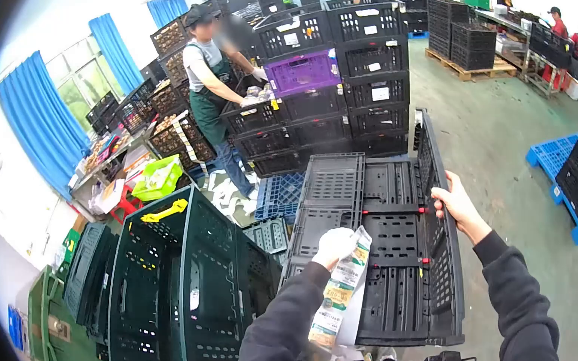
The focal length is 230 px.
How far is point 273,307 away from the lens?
13.32 inches

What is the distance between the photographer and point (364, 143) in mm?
1449

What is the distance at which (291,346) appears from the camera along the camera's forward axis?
0.317 m

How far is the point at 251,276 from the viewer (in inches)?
30.50

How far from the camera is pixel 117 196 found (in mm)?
1795

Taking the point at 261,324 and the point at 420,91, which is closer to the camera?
the point at 261,324

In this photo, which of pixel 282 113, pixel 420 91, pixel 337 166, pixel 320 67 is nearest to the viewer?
pixel 337 166

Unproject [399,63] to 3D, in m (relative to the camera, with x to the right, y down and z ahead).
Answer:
(0.553, -0.619, 0.979)

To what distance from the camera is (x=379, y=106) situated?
1.239 metres

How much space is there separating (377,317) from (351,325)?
0.073 metres

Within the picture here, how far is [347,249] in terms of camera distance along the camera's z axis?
46.6 cm

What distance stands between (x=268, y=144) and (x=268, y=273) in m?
0.888

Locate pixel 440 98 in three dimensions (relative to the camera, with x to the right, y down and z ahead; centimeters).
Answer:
(141.6, -80.5, 174.3)

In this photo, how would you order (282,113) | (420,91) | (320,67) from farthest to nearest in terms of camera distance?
(420,91) → (282,113) → (320,67)

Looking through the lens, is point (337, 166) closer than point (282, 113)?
Yes

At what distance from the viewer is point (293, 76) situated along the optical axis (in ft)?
3.806

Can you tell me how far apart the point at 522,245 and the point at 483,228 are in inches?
51.05

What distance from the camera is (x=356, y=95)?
120.8cm

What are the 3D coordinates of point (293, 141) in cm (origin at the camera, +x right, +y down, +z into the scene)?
(2.6, -25.3, 150.1)

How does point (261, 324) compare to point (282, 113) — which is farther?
point (282, 113)

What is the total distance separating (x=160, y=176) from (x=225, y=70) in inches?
53.18

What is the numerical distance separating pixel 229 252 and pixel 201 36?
3.828 ft

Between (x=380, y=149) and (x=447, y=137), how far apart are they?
0.707 meters
